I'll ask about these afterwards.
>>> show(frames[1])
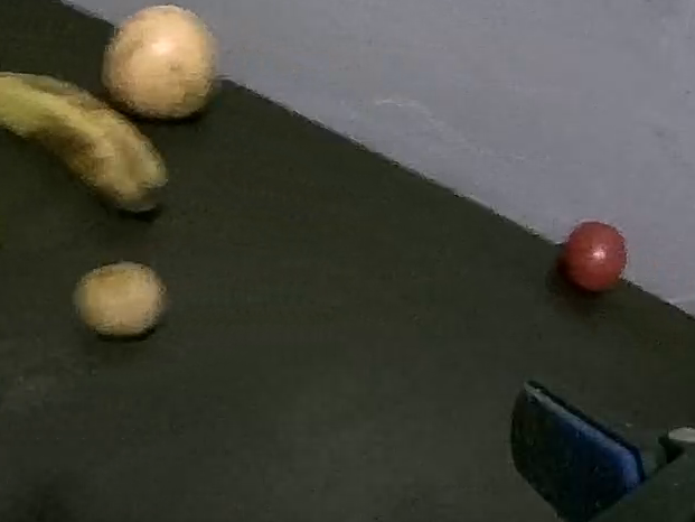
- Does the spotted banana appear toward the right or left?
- Left.
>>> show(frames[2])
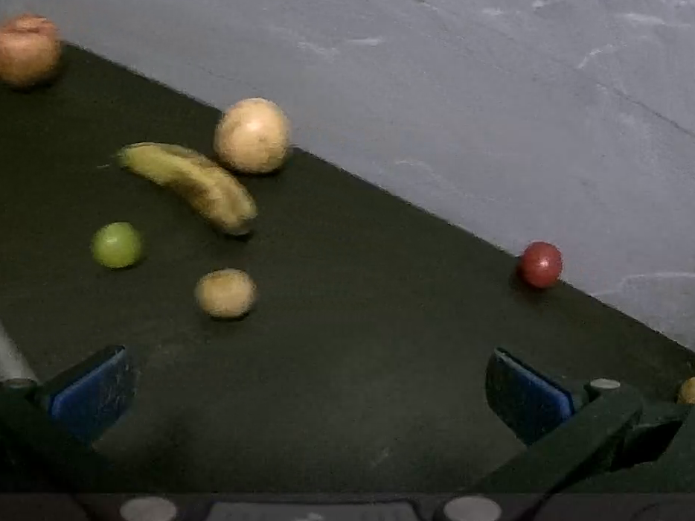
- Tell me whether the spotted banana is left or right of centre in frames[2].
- Left.
